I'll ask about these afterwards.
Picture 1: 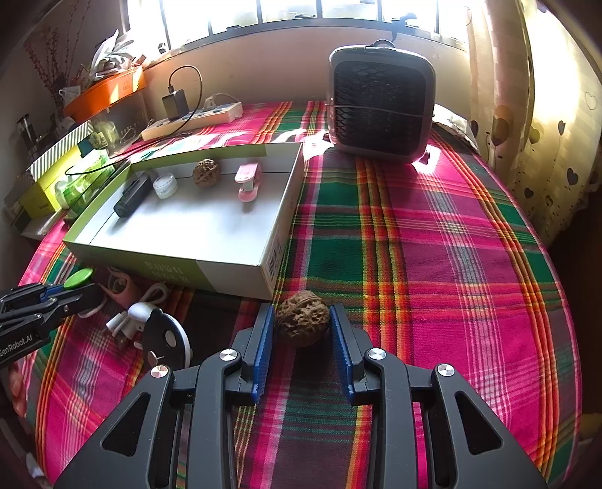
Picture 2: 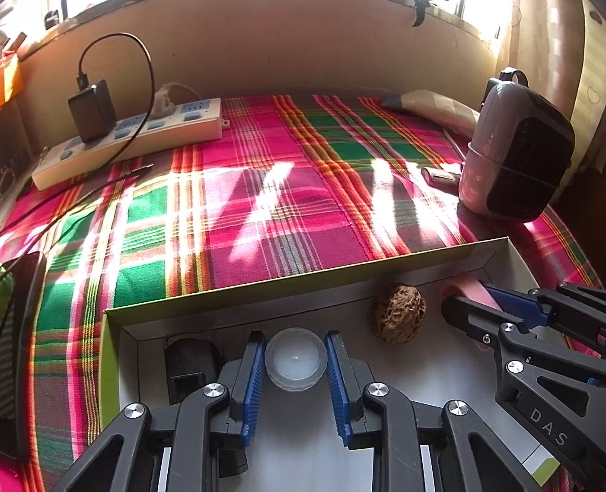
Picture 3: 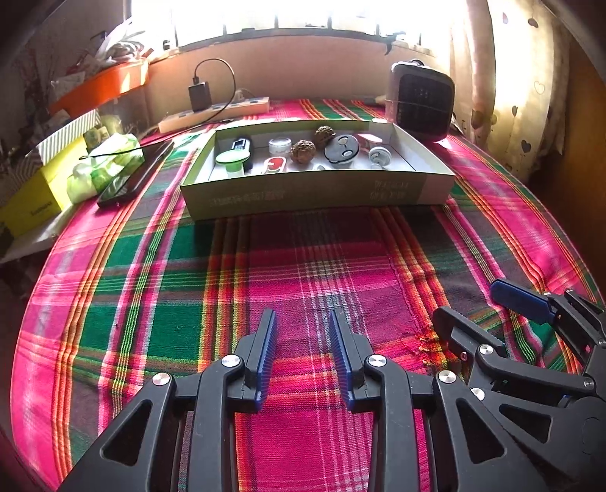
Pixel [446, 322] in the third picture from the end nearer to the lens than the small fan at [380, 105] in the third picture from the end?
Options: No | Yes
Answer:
Yes
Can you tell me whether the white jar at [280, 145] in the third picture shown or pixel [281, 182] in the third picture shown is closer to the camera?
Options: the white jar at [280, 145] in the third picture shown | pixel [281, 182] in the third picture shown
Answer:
pixel [281, 182] in the third picture shown
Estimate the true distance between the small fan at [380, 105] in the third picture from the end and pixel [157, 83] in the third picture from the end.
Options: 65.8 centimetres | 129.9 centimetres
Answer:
65.8 centimetres
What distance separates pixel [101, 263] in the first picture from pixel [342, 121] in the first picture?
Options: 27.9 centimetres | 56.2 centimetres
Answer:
27.9 centimetres
